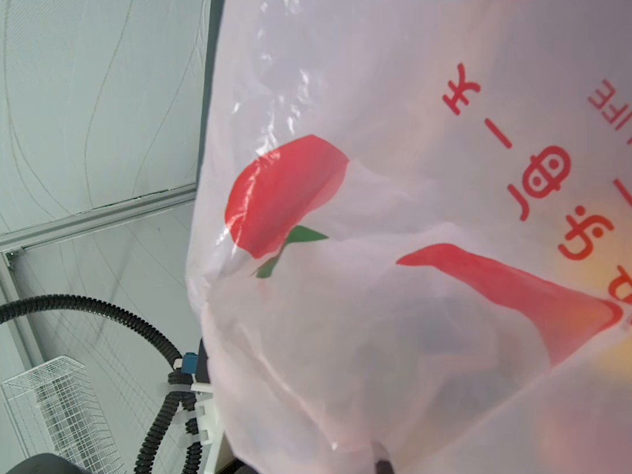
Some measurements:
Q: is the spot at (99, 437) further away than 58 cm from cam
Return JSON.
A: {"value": true}
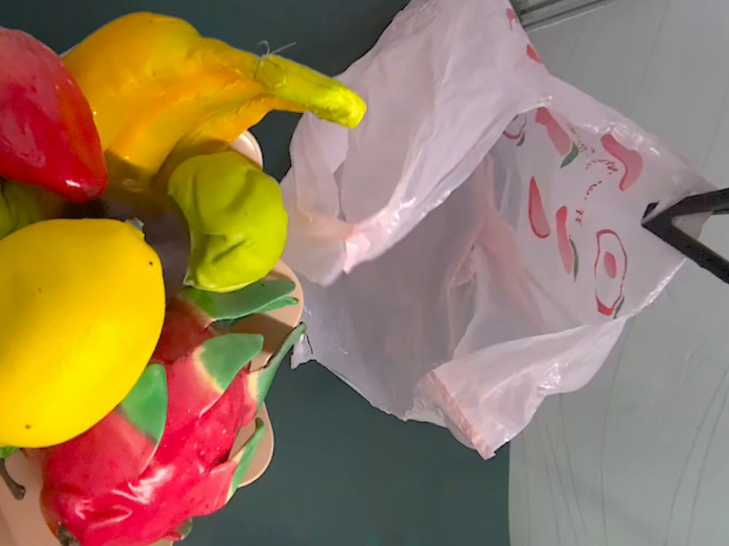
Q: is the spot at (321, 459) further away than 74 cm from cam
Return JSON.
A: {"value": false}
